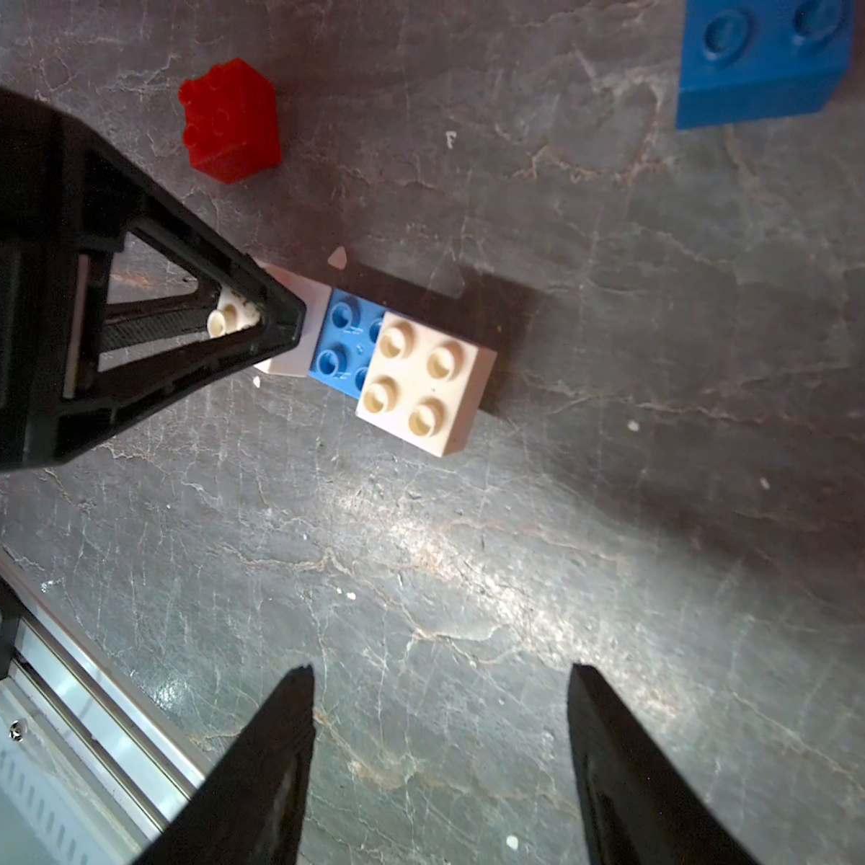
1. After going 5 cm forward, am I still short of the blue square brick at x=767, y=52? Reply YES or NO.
YES.
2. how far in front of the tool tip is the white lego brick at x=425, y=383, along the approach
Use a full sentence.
In the pointing direction, the distance still to close between the jaws and the white lego brick at x=425, y=383 is 6.8 cm.
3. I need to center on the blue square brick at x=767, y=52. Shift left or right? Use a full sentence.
Horizontally, the blue square brick at x=767, y=52 is offset from the gripper to the right.
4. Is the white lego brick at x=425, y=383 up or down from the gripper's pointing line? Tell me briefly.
It's up in the gripper's frame.
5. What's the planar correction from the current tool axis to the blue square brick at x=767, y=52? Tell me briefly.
Move the gripper 7.0 cm right and 10.8 cm up.
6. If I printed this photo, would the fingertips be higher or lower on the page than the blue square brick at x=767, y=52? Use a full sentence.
In the photo, the fingertips appear lower than the blue square brick at x=767, y=52.
